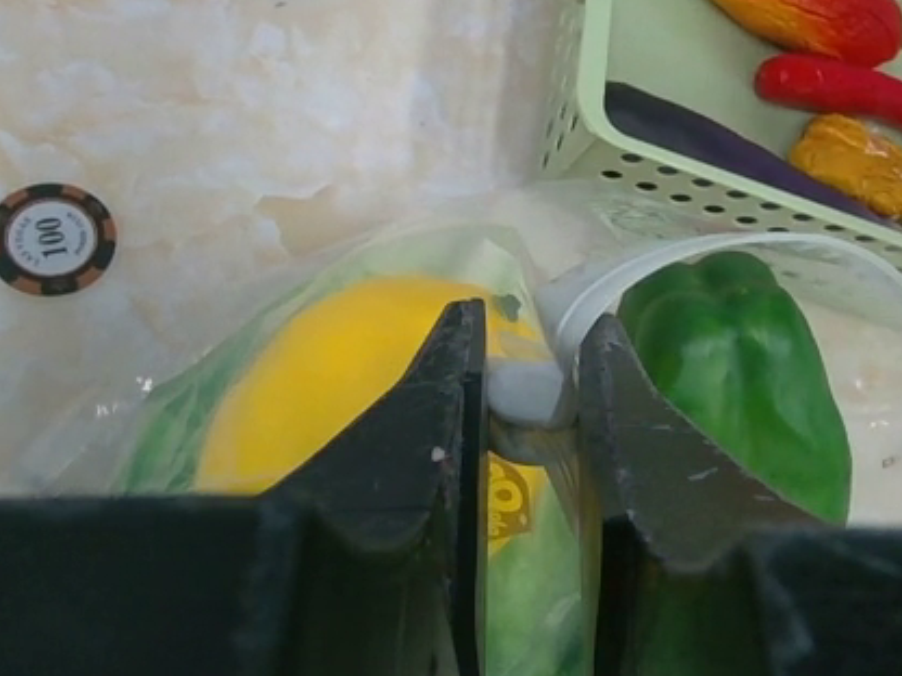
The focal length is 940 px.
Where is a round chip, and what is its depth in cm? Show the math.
Pixel: (48, 237)
Endpoints: (49, 185), (49, 295)
Size in the image = 295 - 185 = 110 px
Actual size ~ 3.8 cm
Depth = focal length * actual size / size in the image = 940 * 3.8 / 110 = 32.5 cm
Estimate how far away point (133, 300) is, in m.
0.316
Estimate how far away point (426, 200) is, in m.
0.376
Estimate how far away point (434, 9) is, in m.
0.414
